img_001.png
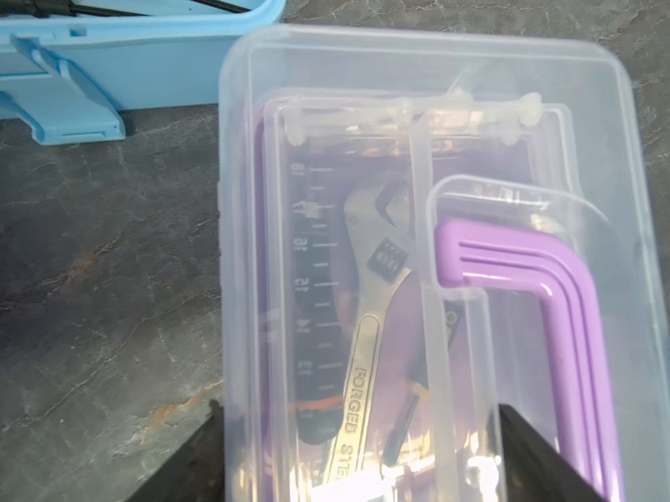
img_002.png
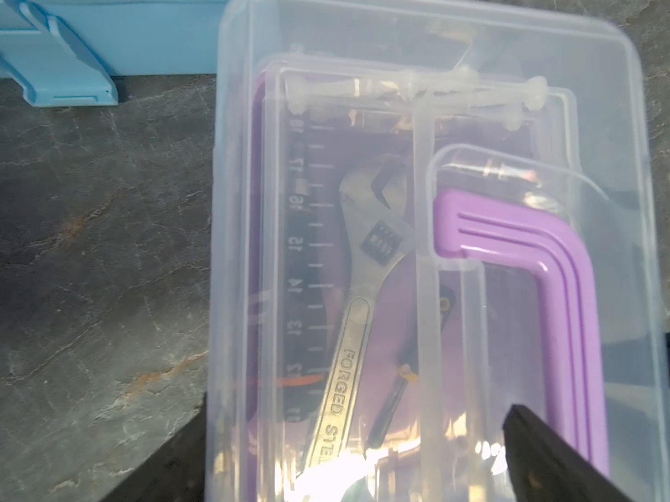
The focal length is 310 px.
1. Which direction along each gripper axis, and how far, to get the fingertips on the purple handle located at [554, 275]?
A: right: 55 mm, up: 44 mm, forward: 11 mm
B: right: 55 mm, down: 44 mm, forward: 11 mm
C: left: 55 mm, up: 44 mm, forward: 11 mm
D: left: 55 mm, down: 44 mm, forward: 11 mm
A
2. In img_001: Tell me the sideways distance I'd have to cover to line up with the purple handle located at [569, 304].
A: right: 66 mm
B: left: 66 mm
A
